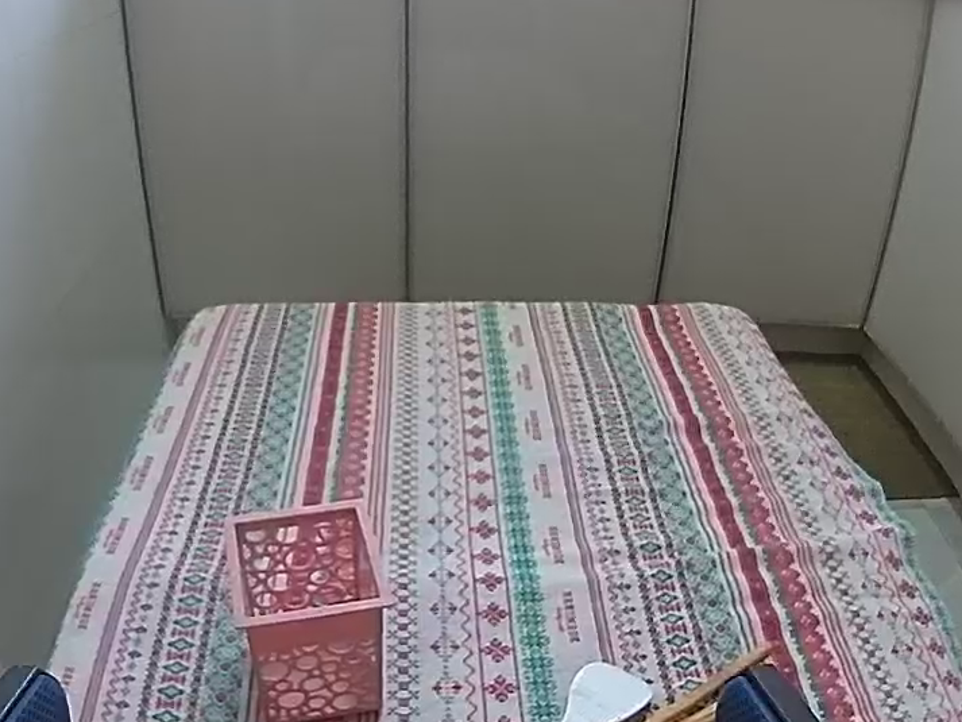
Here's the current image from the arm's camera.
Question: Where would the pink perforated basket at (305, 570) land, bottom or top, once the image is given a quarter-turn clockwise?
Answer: Top

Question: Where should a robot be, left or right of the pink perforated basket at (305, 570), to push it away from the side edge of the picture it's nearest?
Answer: Left

